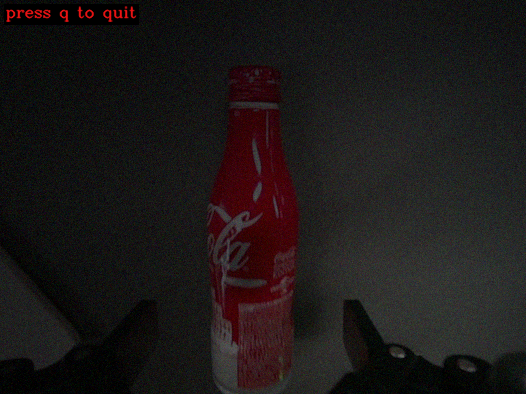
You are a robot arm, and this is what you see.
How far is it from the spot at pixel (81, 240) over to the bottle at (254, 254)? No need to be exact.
Roughly 13cm
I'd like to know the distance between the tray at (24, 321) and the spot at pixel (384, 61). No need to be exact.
Roughly 29cm
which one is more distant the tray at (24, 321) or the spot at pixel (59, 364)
The tray at (24, 321)
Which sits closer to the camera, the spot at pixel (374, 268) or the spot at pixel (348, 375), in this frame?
The spot at pixel (348, 375)
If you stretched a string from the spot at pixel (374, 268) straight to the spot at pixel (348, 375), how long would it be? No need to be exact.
Roughly 15cm
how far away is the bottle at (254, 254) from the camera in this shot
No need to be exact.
Roughly 16cm
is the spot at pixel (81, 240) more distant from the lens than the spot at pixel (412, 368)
Yes
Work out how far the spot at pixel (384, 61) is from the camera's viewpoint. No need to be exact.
Roughly 19cm
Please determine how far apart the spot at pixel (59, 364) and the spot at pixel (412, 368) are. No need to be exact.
Roughly 10cm
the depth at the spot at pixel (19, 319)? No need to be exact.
Roughly 22cm
